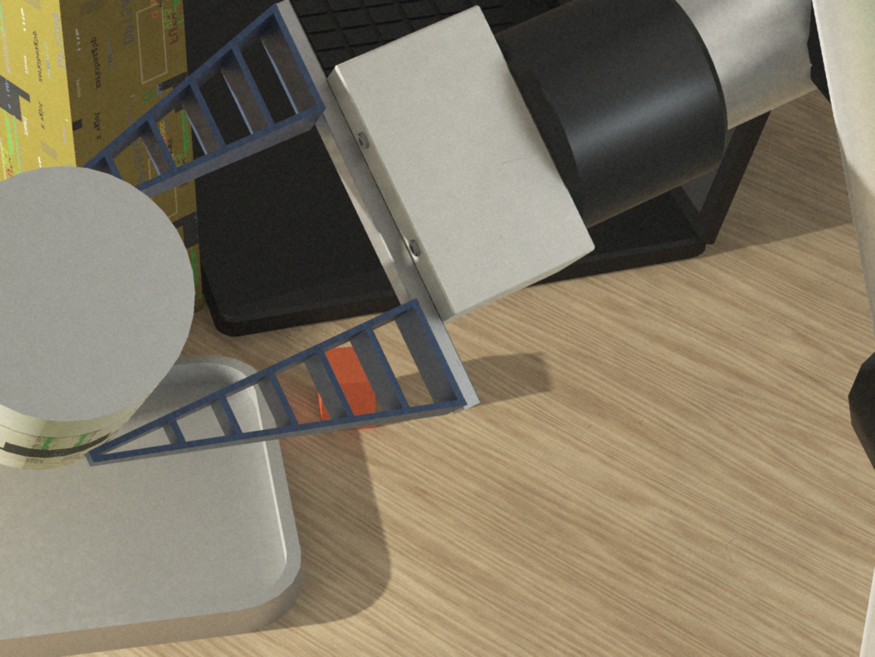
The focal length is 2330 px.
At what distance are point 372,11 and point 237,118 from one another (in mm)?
128

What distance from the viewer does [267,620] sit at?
3.053ft

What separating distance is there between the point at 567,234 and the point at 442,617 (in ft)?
0.999

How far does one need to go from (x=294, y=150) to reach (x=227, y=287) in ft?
0.392

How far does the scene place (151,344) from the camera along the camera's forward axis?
1.785ft

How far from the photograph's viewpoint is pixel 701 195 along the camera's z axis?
1124 mm

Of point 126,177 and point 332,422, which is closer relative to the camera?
point 332,422

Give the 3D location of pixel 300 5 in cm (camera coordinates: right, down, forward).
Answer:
(-7.6, -17.9, 129.4)

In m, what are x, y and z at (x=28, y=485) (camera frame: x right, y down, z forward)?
(-0.174, 0.067, 0.993)

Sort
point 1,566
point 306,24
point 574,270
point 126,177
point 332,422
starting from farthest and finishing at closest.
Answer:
1. point 306,24
2. point 574,270
3. point 126,177
4. point 1,566
5. point 332,422

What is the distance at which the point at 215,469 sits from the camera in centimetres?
100.2

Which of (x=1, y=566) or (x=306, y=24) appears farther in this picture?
(x=306, y=24)

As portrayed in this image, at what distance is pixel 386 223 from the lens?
26.51 inches

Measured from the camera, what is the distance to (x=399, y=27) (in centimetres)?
127.6

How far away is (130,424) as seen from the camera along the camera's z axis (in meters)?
1.025

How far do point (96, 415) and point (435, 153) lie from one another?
0.537 ft

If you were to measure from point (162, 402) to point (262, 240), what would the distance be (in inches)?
4.65

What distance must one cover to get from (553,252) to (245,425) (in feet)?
1.250

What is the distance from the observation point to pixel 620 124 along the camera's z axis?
0.668 meters

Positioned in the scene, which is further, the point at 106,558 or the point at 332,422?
the point at 106,558

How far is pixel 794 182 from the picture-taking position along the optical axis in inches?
46.60

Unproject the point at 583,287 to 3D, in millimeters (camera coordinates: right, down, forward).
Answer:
(70, -19, 1111)

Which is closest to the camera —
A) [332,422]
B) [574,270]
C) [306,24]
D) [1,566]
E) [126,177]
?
[332,422]
